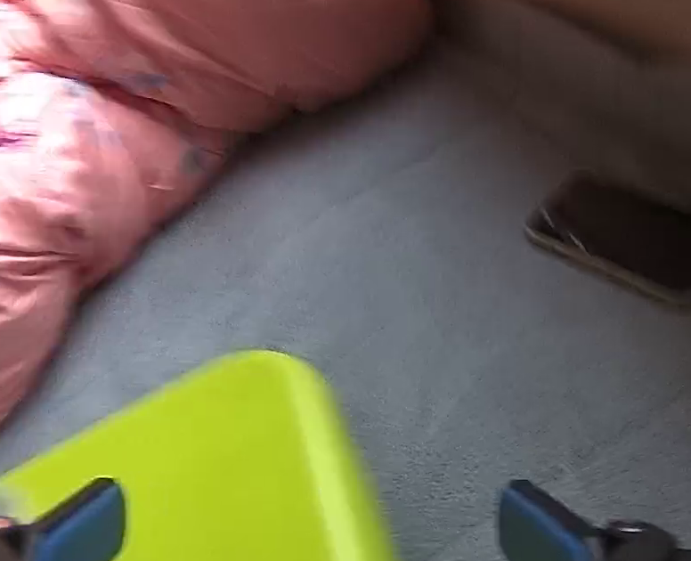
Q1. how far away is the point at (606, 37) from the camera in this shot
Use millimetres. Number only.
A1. 442

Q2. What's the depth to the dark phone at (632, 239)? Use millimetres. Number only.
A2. 391

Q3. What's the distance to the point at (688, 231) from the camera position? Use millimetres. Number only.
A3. 371

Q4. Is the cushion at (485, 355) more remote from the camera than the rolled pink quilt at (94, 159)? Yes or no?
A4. No.

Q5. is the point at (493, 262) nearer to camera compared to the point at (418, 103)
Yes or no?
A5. Yes.

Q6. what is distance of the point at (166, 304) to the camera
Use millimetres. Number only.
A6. 656

